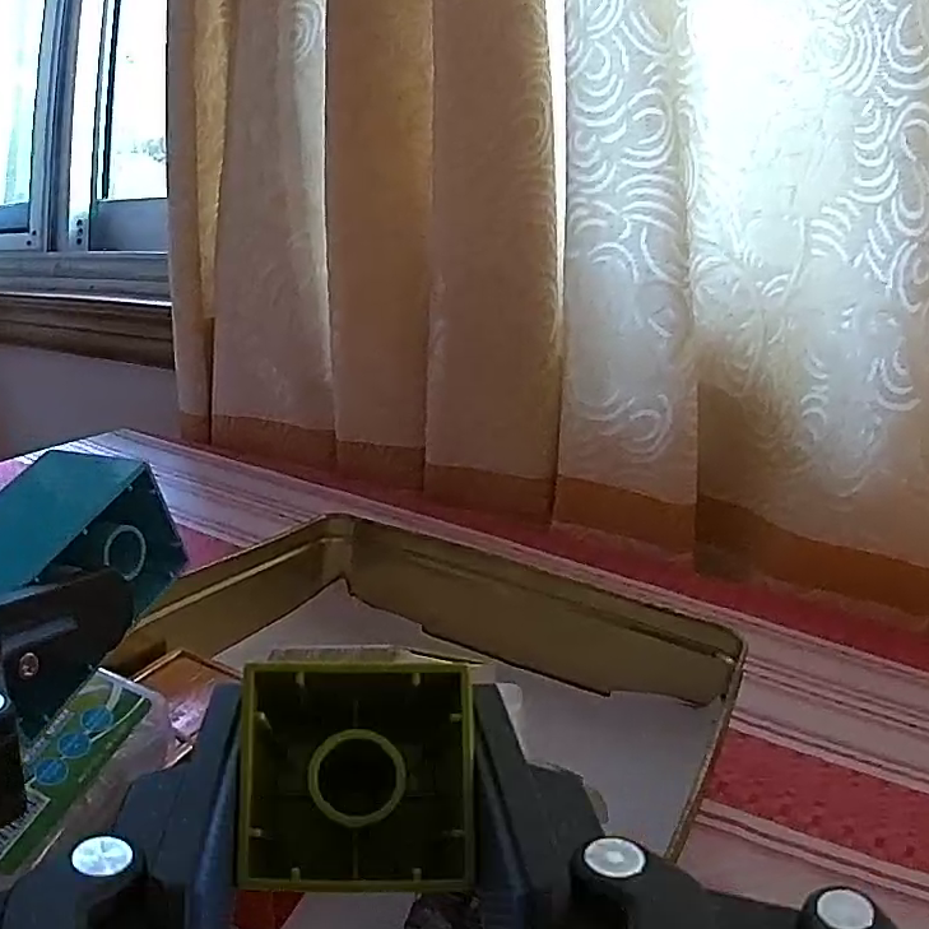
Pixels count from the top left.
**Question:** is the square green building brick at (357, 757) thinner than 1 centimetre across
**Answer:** No.

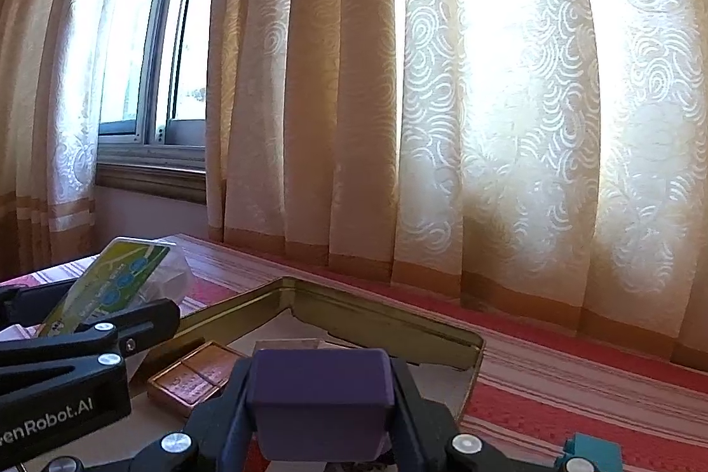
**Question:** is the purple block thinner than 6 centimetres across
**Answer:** Yes.

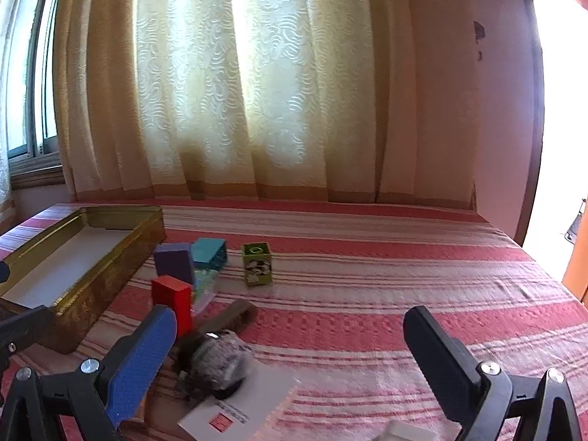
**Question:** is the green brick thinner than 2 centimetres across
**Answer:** No.

